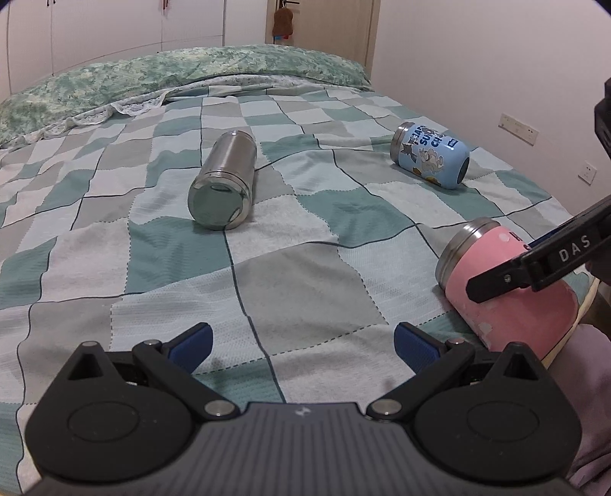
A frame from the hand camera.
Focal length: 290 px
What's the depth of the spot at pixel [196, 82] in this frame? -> 72.1 centimeters
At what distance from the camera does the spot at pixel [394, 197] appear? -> 35.5 centimeters
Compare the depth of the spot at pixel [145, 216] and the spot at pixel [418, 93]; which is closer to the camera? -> the spot at pixel [145, 216]
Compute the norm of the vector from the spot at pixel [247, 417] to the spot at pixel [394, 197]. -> 34.3 centimeters
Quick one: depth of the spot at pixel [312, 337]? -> 18.9 centimeters
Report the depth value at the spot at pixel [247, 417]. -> 5.7 centimeters
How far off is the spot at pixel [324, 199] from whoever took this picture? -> 33.3 centimeters
